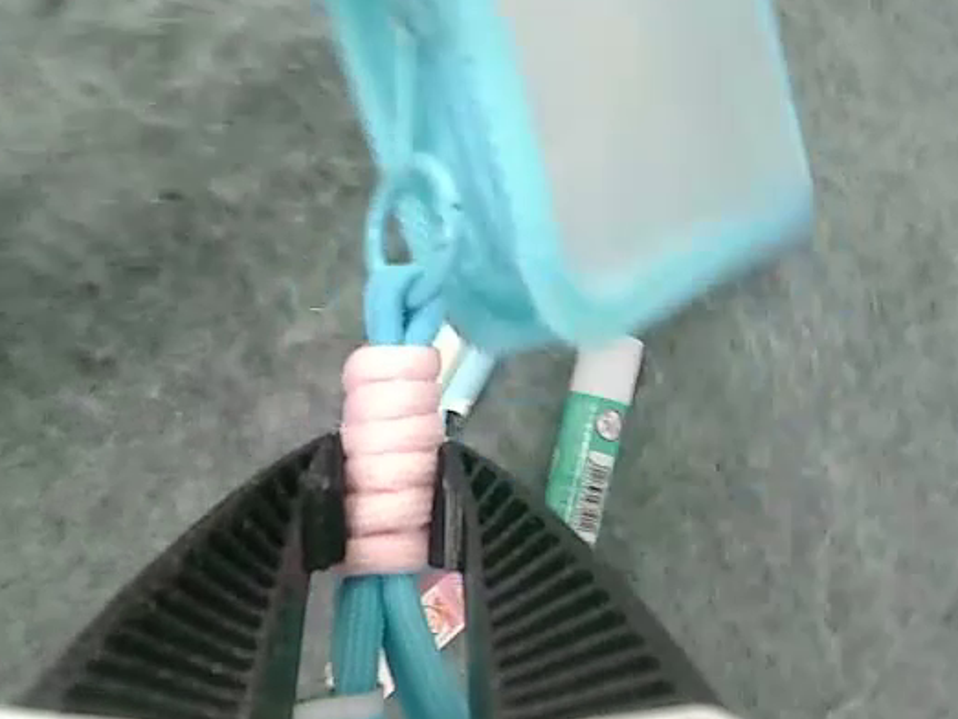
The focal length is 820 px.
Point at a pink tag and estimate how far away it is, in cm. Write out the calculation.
Position in the image: (391, 395)
Endpoints: (389, 573), (392, 348)
Span in pixels = √((392 - 389)² + (573 - 348)²) = 225 px
True span ≈ 3.6 cm
Depth = focal length · true span / span in pixels = 820 · 3.6 / 225 = 13.1 cm
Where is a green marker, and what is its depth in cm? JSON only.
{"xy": [590, 439], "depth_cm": 27.8}
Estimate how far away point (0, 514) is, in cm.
24.9
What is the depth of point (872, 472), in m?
0.311
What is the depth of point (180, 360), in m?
0.263
